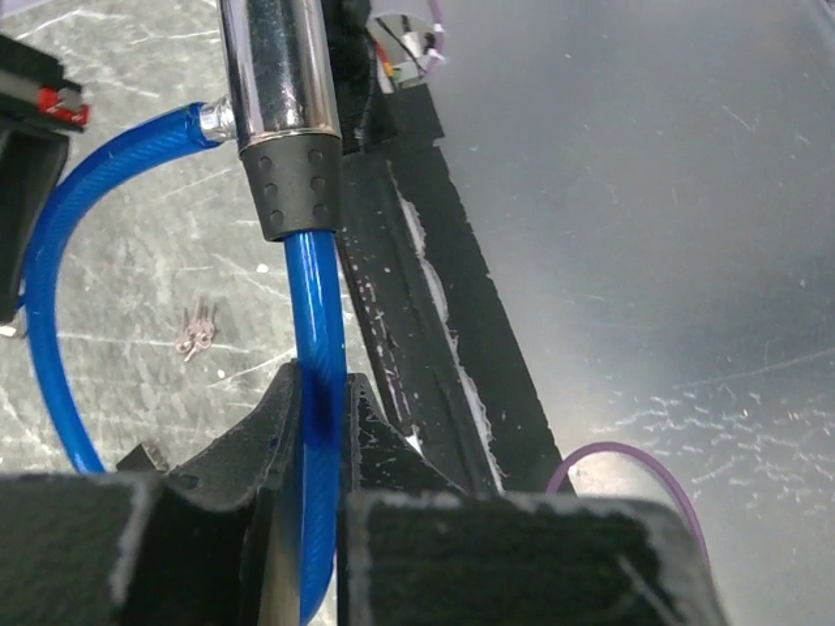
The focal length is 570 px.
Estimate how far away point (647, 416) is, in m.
0.454
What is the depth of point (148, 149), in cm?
16.1
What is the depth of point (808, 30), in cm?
52.7
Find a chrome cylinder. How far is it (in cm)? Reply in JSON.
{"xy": [273, 29], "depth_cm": 12.4}
